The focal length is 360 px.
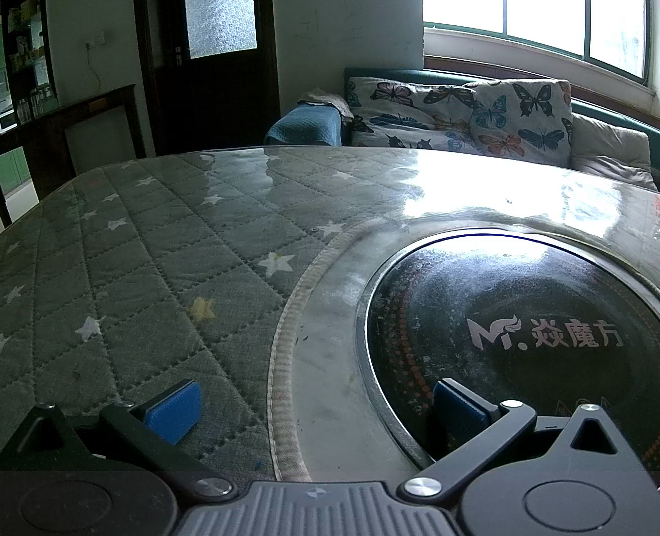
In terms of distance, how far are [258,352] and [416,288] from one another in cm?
10.8

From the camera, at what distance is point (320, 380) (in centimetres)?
17.2

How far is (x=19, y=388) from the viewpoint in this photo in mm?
154

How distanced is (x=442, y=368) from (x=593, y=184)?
1.449 ft

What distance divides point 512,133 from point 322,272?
1.667 m

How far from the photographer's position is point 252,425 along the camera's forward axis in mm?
148

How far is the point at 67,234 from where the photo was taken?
1.053 feet

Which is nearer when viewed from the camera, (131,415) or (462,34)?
(131,415)

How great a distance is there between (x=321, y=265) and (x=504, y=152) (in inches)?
63.23

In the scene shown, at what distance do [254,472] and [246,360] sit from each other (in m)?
0.063

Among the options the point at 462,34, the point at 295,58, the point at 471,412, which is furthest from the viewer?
the point at 462,34

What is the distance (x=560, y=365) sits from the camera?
0.557 feet

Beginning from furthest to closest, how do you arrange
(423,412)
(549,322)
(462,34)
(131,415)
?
(462,34)
(549,322)
(423,412)
(131,415)

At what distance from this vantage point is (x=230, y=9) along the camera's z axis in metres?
1.913

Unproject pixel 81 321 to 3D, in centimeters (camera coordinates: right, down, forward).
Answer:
(-17.1, 3.4, 20.5)

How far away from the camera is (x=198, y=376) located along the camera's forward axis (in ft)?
0.560

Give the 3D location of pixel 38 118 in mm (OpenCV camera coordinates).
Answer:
(-1506, -833, 1314)

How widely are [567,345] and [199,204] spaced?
33.9cm

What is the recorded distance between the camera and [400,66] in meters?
1.703

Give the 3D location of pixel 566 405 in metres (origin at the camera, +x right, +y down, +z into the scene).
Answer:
(0.123, 0.068, 0.148)

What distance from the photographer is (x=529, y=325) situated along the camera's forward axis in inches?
7.80

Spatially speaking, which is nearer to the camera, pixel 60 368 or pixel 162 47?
pixel 60 368

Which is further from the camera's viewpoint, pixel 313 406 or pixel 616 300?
pixel 616 300
